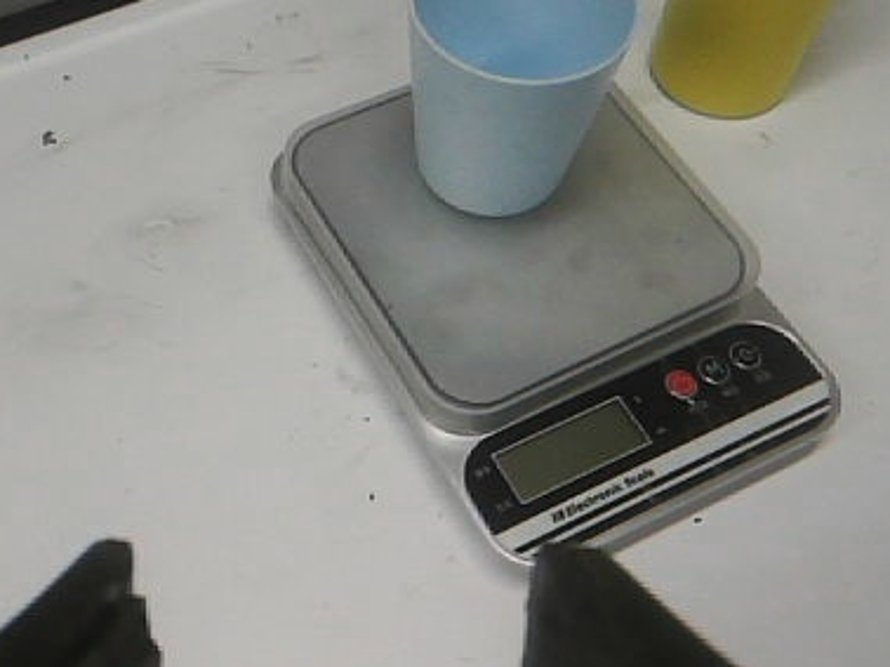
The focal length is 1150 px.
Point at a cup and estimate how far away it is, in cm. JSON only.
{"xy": [521, 17], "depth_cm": 41.9}
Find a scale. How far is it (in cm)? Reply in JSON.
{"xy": [594, 364], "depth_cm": 40.6}
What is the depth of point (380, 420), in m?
0.431
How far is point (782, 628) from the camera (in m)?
0.395
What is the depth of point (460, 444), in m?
0.404
